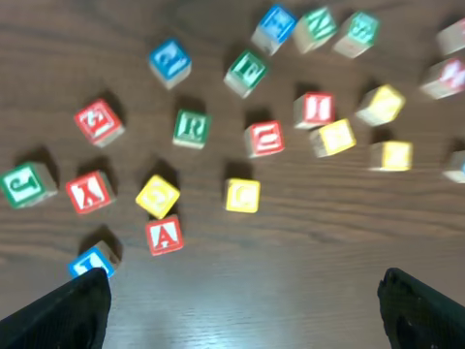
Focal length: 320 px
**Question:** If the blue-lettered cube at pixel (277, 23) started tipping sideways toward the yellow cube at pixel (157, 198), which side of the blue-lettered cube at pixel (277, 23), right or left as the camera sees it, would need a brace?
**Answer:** left

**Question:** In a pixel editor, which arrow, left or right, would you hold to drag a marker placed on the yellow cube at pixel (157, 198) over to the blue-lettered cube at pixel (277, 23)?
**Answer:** right

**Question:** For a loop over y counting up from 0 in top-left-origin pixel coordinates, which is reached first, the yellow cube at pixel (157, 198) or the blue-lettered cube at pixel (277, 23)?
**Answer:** the blue-lettered cube

